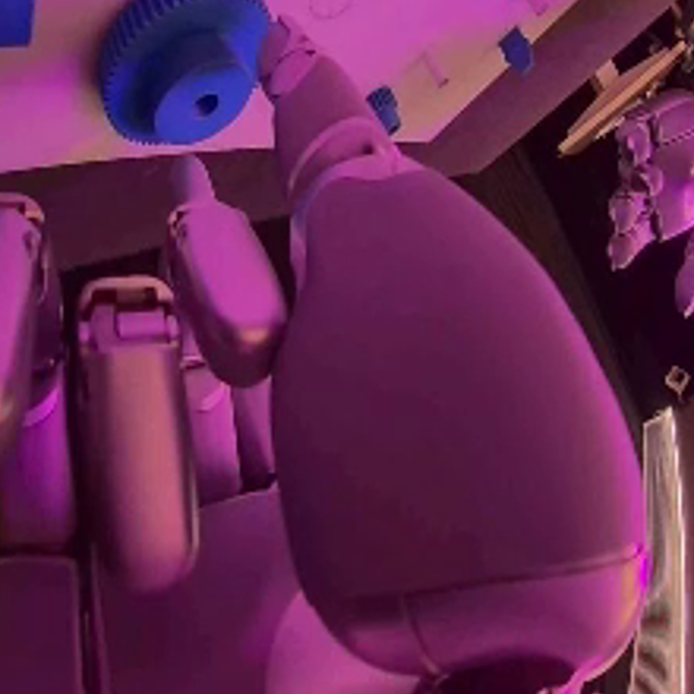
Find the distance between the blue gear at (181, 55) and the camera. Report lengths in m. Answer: ~0.10m.
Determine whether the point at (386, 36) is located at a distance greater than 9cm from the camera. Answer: Yes.
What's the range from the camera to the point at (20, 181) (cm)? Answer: ~13cm.
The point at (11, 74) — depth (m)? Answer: ~0.09m.
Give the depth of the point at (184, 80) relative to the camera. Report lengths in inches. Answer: ~4in.
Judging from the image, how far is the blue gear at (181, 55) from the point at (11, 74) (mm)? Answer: ~53mm.
